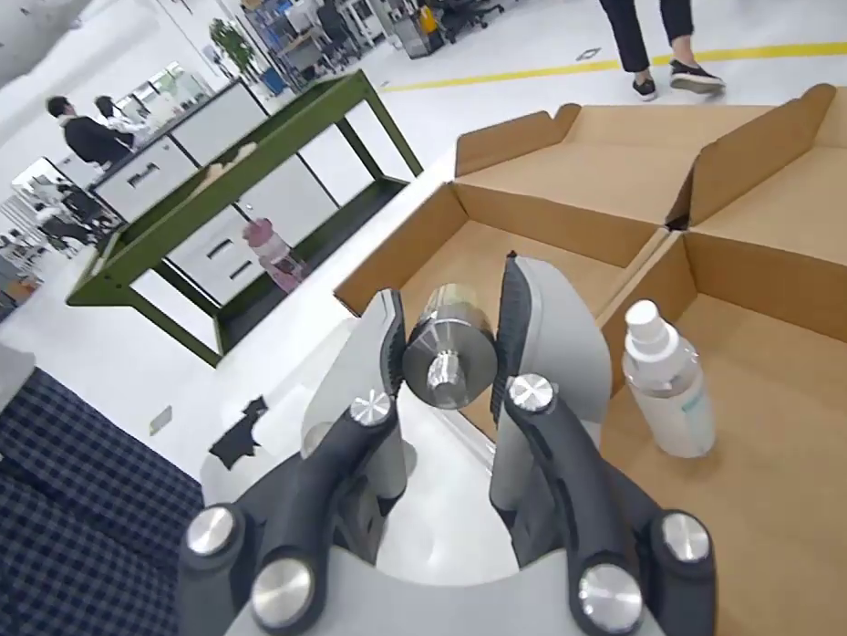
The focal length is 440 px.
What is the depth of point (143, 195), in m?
1.604
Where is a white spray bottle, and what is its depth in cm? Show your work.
Pixel: (668, 386)
Endpoints: (633, 394), (701, 366)
Span in the image = √((701 − 633)² + (394 − 366)²) = 74 px
Physical span ≈ 3.8 cm
Distance = focal length × physical span ÷ span in the image = 440 × 3.8 ÷ 74 = 22.6 cm
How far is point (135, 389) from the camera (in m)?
2.315
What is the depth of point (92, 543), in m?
0.607
